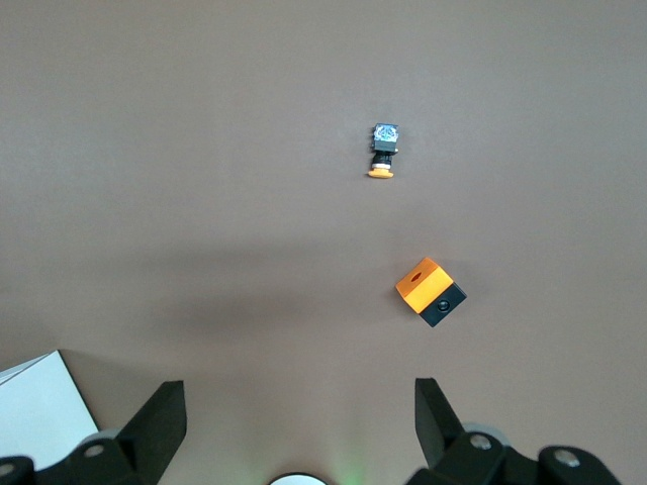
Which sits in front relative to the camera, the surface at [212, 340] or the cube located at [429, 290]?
The cube located at [429, 290]
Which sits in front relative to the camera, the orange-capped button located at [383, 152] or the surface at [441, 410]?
The surface at [441, 410]
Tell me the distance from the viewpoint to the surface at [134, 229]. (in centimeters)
63 cm
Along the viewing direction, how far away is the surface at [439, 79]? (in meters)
0.59 m
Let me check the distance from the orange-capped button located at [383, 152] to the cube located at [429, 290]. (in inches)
9 in
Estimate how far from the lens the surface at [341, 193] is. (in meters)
0.62 m
